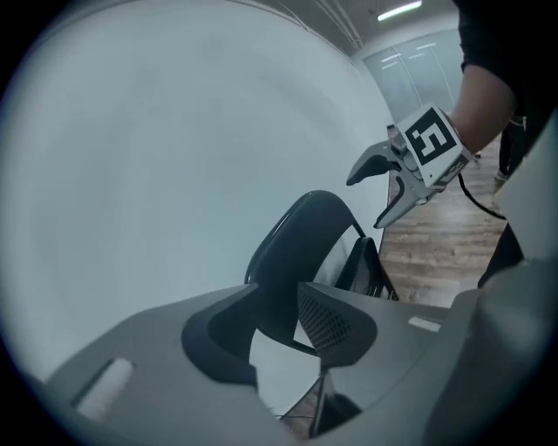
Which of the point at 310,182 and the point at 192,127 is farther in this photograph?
the point at 310,182

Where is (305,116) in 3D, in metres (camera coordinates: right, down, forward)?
(0.099, -0.384, 0.401)

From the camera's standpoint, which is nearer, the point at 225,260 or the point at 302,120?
the point at 225,260

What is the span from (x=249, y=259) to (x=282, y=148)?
0.986 feet

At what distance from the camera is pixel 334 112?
54.4 cm

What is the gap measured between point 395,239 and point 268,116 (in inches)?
51.22

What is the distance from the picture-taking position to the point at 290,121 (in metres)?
0.356

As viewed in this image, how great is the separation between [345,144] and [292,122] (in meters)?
0.389

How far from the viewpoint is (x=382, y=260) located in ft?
2.923

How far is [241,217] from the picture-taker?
0.898ft

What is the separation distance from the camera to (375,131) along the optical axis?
1.118 meters

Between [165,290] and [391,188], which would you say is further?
[391,188]

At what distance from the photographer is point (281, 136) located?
334 millimetres

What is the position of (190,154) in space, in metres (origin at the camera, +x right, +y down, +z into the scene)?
(-0.167, -0.127, 0.208)

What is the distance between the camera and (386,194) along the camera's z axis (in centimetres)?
121.5

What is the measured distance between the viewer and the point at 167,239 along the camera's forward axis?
0.628ft

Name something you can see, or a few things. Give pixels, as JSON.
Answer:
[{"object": "chair", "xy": [301, 245]}]

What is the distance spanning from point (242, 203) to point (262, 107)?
0.279 metres
